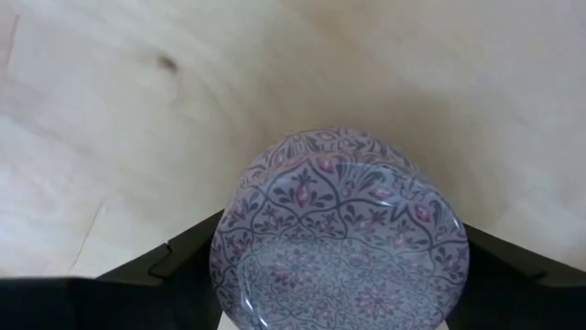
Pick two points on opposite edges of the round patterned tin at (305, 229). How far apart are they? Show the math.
Actual span: about 5.5 cm
Edge pixels: (216, 229), (464, 229)
Span in the image = 464 - 216 = 248 px
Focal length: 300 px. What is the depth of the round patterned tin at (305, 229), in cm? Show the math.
Distance from the camera = focal length * actual span / span in the image = 300 * 5.5 / 248 = 6.7 cm
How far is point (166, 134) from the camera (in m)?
0.104
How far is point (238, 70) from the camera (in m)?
0.093
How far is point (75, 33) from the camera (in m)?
0.094
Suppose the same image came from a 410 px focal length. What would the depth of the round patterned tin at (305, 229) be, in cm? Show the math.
Distance from the camera = focal length * actual span / span in the image = 410 * 5.5 / 248 = 9.1 cm
